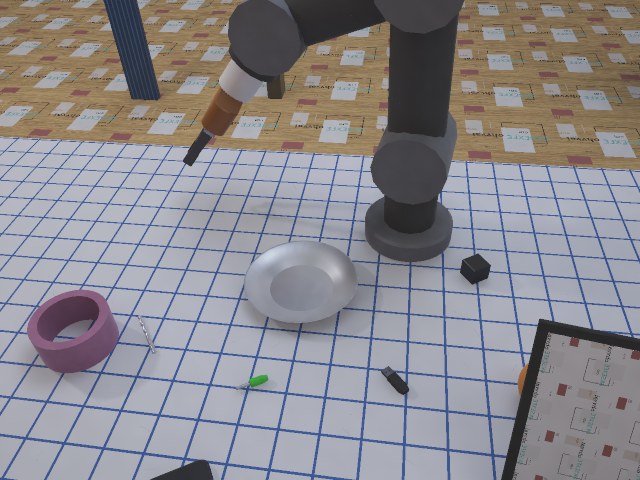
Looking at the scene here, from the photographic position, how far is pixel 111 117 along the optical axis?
7.956 ft

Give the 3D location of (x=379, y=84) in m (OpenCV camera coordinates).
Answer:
(0.279, -0.729, 2.579)

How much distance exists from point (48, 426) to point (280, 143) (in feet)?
5.57

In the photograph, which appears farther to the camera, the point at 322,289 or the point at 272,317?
the point at 322,289

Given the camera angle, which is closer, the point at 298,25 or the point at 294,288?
the point at 298,25

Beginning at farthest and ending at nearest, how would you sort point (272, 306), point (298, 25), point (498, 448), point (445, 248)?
point (445, 248), point (272, 306), point (298, 25), point (498, 448)

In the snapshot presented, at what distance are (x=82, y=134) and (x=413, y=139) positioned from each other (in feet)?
6.56

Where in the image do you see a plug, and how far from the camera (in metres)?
[395,380], 0.660 metres

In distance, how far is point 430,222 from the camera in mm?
818

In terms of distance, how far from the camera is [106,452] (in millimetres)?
613

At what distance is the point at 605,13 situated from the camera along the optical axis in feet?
10.34

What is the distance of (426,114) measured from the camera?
2.256 feet

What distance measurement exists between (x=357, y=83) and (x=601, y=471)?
2.29 meters

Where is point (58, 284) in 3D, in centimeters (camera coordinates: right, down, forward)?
(-38.6, 6.6, 81.3)

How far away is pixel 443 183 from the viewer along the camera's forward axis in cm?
72.3

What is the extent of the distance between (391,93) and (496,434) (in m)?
0.42

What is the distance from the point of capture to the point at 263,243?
2.840 feet

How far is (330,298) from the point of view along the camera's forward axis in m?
0.77

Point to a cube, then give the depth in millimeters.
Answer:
(475, 268), 769 millimeters
